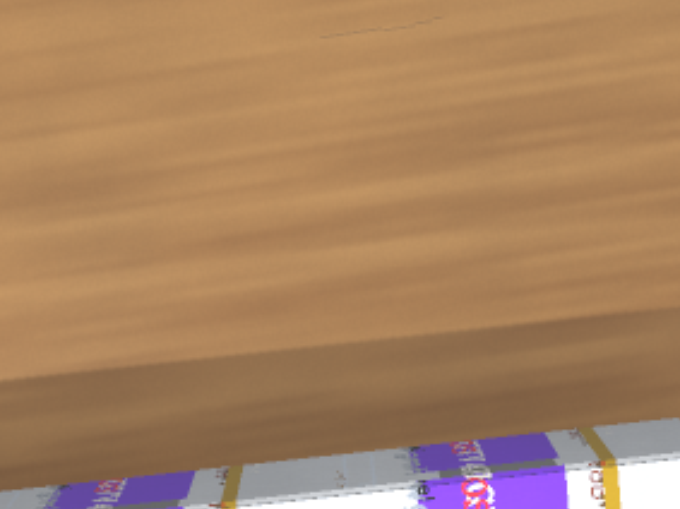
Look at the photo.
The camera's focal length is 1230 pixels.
Input: What's the camera depth reading for point (x=558, y=123)?
Output: 25.0 centimetres from the camera.
Input: Guess how far point (x=361, y=90) is from the lens.
Output: I'd say 24.9 centimetres.
Input: I need to know: is point (x=126, y=366) over 10 centimetres from the camera?
Output: Yes.
